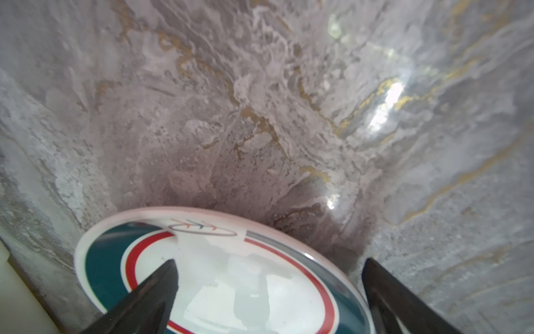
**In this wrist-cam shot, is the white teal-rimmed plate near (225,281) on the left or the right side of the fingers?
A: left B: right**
A

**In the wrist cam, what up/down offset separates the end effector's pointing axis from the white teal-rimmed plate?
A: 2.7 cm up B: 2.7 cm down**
B

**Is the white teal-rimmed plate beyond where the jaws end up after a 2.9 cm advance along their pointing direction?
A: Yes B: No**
B

